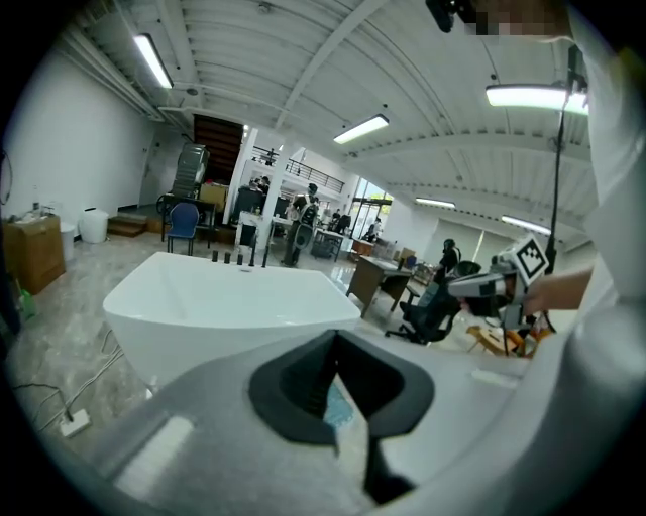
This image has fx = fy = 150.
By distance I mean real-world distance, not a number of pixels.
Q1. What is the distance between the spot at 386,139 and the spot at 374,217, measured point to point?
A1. Approx. 3.01 metres.

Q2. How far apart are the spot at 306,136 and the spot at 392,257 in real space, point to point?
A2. Approx. 4.99 metres.

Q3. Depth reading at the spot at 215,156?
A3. Approx. 3.19 metres.

